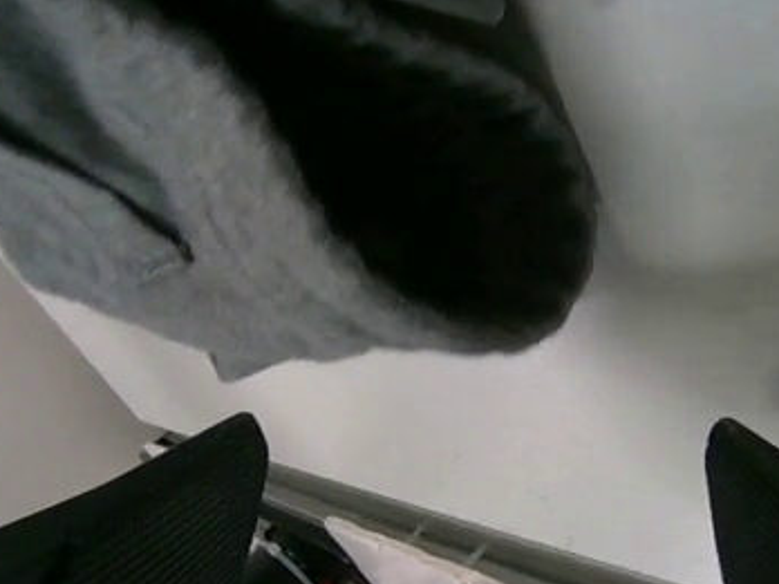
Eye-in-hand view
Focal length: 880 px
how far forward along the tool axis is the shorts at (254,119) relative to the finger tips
0.016 meters along the approach axis.
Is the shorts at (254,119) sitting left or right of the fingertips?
Easy: left.
